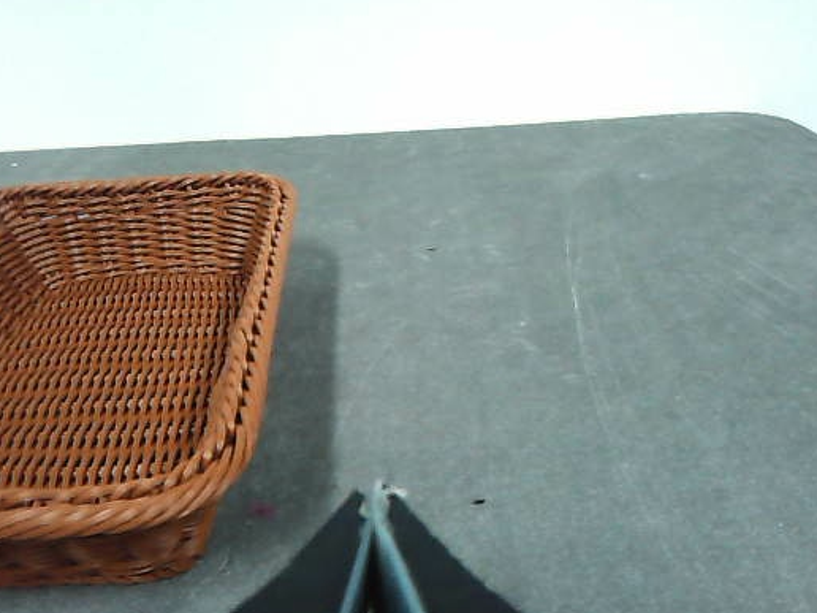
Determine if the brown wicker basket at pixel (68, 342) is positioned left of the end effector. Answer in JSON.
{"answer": true}

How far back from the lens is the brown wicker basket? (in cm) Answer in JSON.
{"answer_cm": 38}

